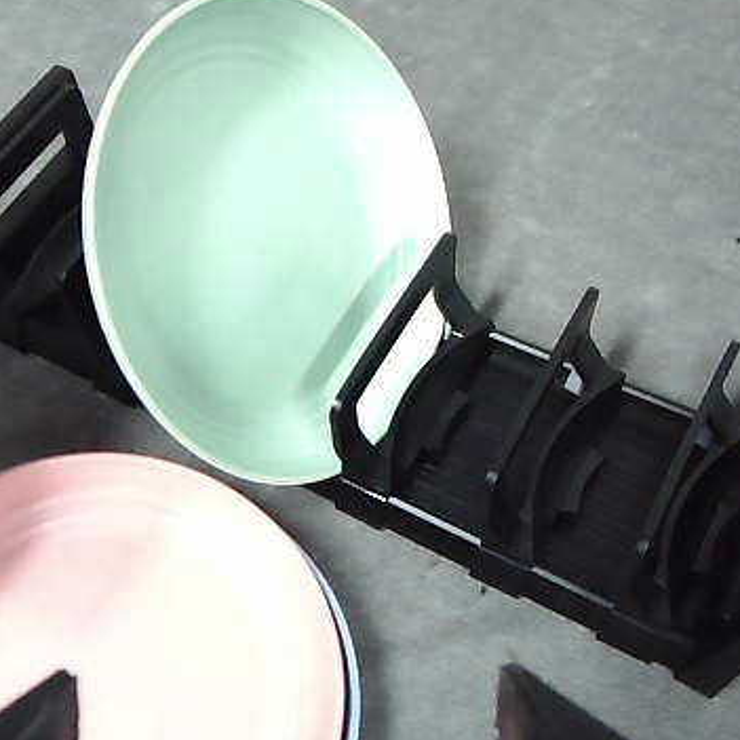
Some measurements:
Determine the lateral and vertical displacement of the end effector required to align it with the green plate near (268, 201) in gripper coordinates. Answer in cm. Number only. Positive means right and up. (-0.6, 3.2)
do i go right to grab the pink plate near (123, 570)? No.
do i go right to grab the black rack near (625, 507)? Yes.
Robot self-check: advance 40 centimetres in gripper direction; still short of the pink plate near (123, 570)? No.
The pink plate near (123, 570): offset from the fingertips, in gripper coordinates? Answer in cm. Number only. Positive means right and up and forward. (-7.2, -12.3, 27.7)
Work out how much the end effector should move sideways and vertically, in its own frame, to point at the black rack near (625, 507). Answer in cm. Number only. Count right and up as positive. (15.2, -9.6)
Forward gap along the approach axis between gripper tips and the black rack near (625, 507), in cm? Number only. 28.5
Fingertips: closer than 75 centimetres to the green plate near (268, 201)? Yes.
